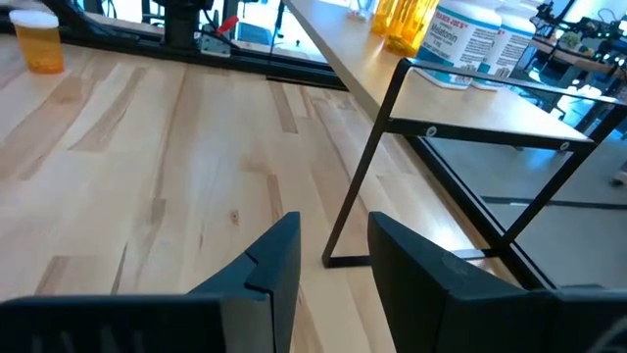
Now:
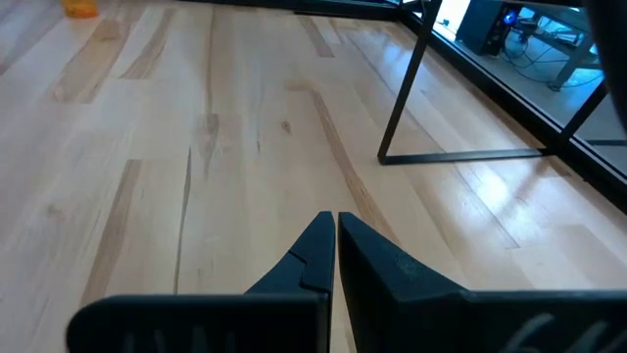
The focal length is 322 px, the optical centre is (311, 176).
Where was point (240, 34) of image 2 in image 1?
[207, 101]
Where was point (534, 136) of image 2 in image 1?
[480, 234]
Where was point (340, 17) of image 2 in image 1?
[311, 86]
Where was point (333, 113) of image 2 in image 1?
[285, 201]
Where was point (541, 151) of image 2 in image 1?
[485, 252]
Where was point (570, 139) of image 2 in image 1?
[511, 244]
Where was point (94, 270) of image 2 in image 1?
out of view
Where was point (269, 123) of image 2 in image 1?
[218, 211]
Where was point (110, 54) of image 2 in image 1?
[65, 119]
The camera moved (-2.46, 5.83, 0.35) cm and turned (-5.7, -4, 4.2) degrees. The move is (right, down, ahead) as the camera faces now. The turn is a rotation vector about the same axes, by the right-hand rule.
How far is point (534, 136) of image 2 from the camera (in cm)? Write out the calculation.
Match in image 1: (480, 234)
Lens distortion: small
Corrected for the turn = (480, 234) rotated by (5.7, 4, -4.2) degrees = (510, 189)
Disparity in y = 189 - 136 = 53 px
Pixels from centre = 189 - 176 = 13 px
Depth = (focal length × move down - pixels from centre × move ahead) / disparity = (322 × 5.83 - 13 × 0.35) / 53 = (1877.26 - 4.55) / 53 = 1872.71 / 53 = 35.3 cm
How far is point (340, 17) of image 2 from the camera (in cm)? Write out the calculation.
Match in image 1: (311, 86)
Lens distortion: small
Corrected for the turn = (311, 86) rotated by (5.7, 4, -4.2) degrees = (326, 50)
Disparity in y = 50 - 17 = 33 px
Pixels from centre = 50 - 176 = -126 px
Depth = (focal length × move down - pixels from centre × move ahead) / disparity = (322 × 5.83 - (-126) × 0.35) / 33 = (1877.26 - (-44.1)) / 33 = 1921.36 / 33 = 58.2 cm
